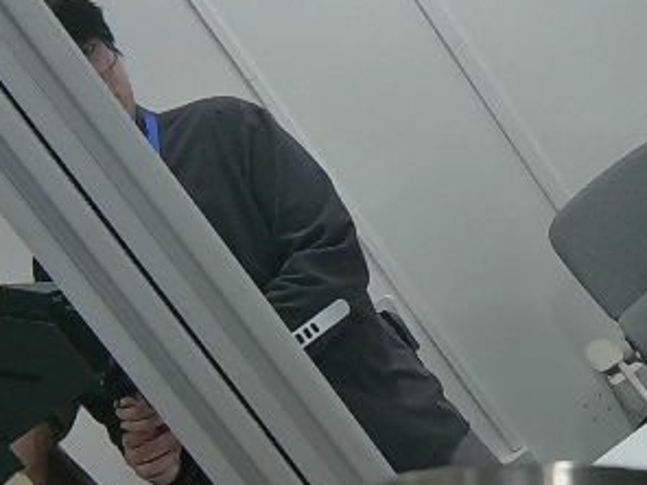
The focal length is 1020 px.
camera range to the point at (582, 396):
238.2 centimeters
distance camera to the point at (114, 311):
43.0 centimeters
the point at (1, 315) depth:
106.8 centimeters
the point at (197, 282) camera distance:
43.0 centimeters
